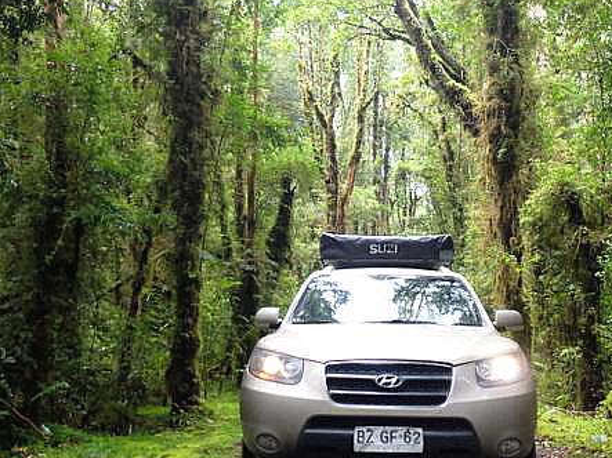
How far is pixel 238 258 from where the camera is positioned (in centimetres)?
1772

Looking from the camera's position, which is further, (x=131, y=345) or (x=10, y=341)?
(x=131, y=345)

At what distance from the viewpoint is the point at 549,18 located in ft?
44.2

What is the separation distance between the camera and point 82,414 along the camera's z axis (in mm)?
10229

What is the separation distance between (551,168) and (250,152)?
7.87m

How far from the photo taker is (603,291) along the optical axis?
12.4m

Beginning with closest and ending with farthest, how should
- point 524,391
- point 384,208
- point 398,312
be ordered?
point 524,391 < point 398,312 < point 384,208

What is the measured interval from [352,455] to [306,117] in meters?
25.5

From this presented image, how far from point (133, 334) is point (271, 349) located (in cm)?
618

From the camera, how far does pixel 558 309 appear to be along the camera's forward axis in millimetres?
12833

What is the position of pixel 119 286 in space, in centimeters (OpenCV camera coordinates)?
(-290, 90, 1171)

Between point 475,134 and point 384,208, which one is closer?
point 475,134

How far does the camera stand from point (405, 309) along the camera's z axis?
603 cm

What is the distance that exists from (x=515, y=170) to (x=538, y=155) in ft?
1.86

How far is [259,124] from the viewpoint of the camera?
1655 centimetres

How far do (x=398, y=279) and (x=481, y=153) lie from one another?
9125mm

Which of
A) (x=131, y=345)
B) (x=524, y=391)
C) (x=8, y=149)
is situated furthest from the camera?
(x=131, y=345)

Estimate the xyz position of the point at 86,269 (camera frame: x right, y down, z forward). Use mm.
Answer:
(-2875, 535, 9867)

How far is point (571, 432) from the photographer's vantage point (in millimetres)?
8802

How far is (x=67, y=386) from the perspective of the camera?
363 inches

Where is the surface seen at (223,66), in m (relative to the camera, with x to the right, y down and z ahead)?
(-1.36, -2.68, 12.26)

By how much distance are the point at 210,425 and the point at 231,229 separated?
10.6m

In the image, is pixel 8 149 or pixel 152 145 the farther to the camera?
pixel 152 145
